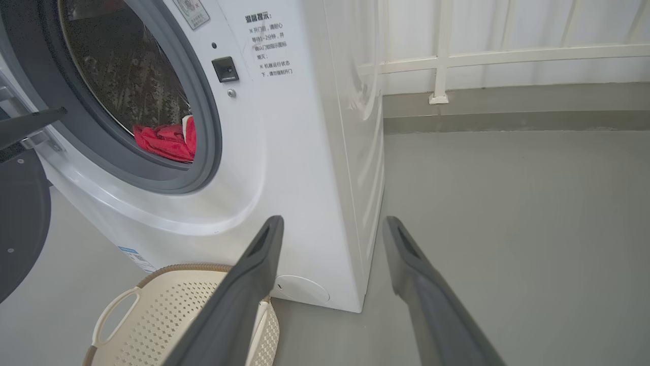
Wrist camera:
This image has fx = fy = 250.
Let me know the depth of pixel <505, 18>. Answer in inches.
29.7 in.
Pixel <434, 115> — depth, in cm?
85.9 cm.
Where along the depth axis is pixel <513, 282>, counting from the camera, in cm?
45.1 cm.
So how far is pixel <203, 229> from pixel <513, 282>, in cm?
56.6 cm.
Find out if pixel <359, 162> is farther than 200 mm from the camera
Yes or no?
Yes.
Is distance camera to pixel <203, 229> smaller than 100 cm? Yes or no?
Yes.
